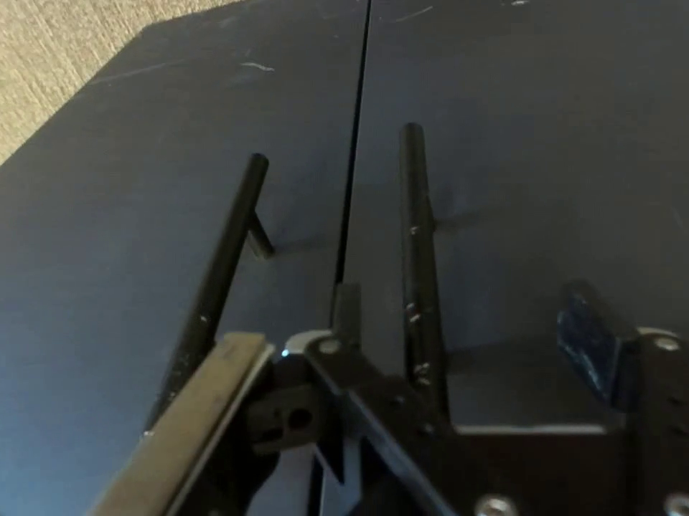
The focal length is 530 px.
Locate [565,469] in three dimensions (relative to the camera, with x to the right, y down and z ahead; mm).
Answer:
(37, 36, 86)

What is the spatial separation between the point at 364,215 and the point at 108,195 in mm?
200

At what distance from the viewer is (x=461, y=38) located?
431 mm

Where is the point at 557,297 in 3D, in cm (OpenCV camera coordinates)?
(8.1, 1.5, 19.5)

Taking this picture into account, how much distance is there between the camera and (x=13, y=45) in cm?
92.3

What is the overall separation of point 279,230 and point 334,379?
18.1 cm

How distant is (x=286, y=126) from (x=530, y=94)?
6.70 inches

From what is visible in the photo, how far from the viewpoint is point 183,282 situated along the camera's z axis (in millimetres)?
269

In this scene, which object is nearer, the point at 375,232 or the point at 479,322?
the point at 479,322

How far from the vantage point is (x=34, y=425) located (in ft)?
0.72

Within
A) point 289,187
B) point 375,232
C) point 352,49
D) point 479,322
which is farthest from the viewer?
point 352,49

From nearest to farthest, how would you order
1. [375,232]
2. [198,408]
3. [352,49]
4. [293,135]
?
1. [198,408]
2. [375,232]
3. [293,135]
4. [352,49]

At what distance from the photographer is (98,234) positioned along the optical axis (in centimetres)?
33.1

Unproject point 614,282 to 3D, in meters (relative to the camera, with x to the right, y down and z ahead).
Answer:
(0.102, 0.009, 0.194)

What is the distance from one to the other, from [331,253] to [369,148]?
0.324 ft

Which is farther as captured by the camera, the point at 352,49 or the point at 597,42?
the point at 352,49

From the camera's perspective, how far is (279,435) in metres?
0.12

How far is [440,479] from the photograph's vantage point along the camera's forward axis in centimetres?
7.4

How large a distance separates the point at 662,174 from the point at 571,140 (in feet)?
0.18

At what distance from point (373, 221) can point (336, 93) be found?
18.3cm

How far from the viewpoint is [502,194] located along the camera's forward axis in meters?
0.25

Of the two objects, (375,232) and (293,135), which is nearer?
(375,232)

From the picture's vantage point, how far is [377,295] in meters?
0.22
